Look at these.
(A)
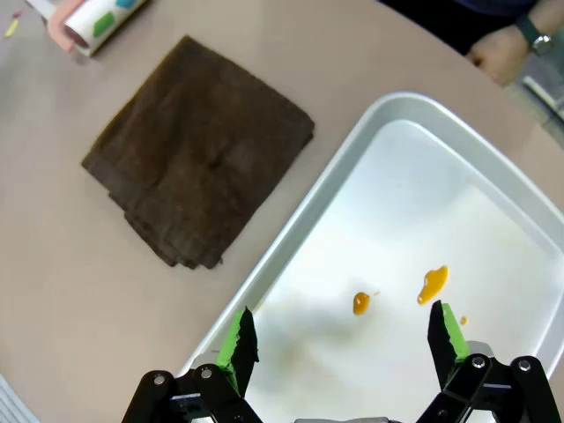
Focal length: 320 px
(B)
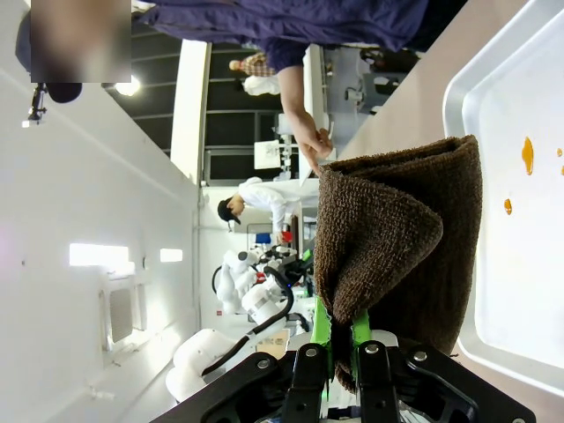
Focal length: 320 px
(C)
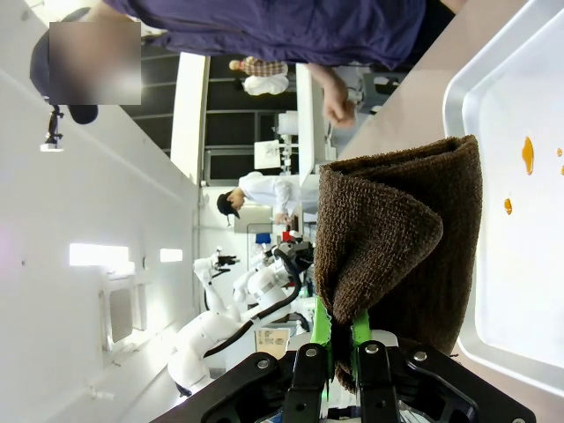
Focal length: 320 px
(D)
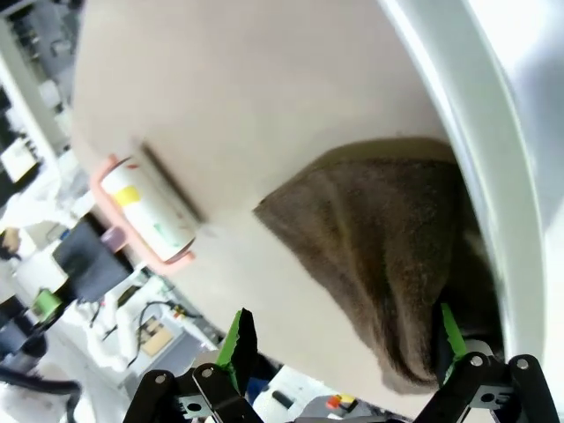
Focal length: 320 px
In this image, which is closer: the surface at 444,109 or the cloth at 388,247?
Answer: surface at 444,109
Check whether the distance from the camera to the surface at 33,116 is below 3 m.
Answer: Yep.
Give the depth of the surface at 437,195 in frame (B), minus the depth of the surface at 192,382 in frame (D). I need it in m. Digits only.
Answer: 0.020
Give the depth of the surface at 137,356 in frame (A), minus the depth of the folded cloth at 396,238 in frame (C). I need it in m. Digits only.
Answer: 0.129
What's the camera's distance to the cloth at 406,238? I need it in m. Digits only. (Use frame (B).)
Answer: 0.102
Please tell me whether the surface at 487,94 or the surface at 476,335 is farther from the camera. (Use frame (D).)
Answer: surface at 476,335
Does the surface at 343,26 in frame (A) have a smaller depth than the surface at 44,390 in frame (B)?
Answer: Yep.
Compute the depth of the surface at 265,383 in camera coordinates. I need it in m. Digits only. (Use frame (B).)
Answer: 0.090
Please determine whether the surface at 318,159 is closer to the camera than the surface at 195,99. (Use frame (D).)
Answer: Yep.
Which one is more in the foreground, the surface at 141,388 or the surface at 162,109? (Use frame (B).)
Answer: surface at 141,388
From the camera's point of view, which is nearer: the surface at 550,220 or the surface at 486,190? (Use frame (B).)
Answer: surface at 550,220
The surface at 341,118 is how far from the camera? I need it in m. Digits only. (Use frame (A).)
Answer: 0.262
